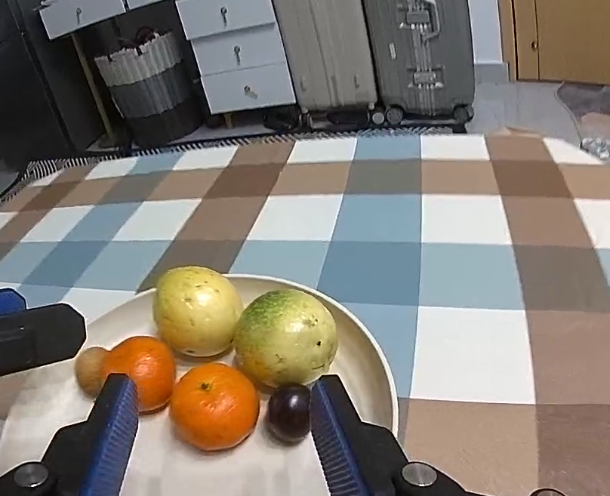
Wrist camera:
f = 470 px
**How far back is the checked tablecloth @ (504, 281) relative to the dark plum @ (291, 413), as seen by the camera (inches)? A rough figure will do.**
3

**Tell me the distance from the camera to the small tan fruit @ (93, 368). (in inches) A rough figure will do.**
9

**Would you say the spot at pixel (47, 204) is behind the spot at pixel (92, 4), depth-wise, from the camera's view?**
No.

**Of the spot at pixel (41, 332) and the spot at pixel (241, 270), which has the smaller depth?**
spot at pixel (41, 332)

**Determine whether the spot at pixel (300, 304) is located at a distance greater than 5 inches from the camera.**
Yes.

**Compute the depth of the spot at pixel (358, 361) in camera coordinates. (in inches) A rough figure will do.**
9

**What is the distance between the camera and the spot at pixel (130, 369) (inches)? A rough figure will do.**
8

